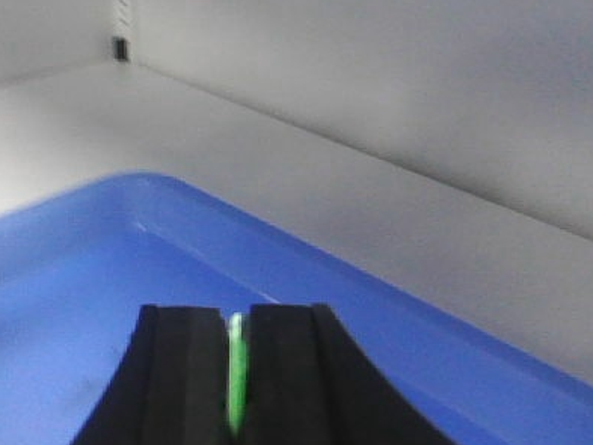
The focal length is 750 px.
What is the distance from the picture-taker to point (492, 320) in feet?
1.34

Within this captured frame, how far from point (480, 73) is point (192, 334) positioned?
43.7 cm

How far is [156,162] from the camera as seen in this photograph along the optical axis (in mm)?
548

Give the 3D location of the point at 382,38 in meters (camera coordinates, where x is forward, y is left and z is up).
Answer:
(0.545, -0.063, 0.135)

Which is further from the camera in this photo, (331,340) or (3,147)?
(3,147)

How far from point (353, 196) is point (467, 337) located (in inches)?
7.57

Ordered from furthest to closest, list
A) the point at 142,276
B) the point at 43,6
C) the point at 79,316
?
the point at 43,6
the point at 142,276
the point at 79,316

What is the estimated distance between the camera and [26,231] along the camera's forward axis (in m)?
0.40

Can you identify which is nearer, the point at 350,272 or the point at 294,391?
the point at 294,391

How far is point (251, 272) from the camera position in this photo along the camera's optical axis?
41.1cm

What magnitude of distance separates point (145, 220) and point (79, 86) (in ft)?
0.92

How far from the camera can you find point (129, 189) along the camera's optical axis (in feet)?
1.47

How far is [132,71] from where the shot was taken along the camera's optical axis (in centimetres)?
72.1

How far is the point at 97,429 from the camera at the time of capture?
8.5cm

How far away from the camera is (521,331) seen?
40.2 centimetres

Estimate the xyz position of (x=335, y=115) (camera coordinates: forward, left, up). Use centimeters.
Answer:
(59.9, -3.2, 8.6)

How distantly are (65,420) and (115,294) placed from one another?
0.296ft

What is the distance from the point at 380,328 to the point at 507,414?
6.6 centimetres

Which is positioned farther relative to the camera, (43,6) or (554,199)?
(43,6)

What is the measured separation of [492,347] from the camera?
338 mm

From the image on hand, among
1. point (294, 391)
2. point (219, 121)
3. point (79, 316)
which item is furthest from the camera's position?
point (219, 121)

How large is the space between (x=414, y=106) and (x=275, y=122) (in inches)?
4.99

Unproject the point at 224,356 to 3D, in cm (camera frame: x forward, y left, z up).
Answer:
(10.3, 1.0, -1.8)
